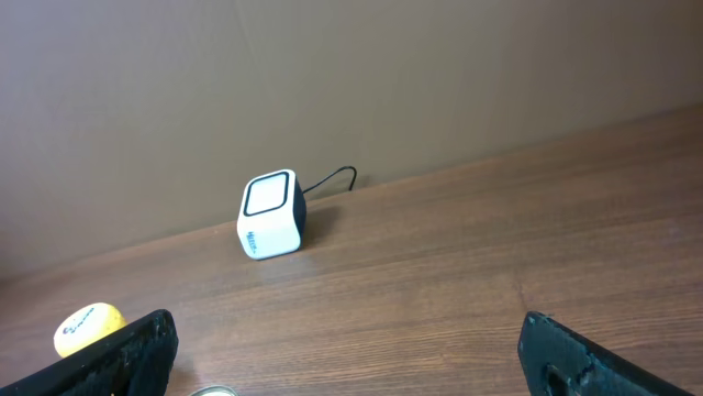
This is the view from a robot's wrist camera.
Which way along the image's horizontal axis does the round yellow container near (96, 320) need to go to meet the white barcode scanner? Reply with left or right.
right
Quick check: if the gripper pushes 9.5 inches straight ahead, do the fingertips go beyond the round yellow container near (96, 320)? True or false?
true
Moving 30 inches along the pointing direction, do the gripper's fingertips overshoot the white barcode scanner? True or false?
true
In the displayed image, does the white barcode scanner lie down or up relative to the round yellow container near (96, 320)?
up
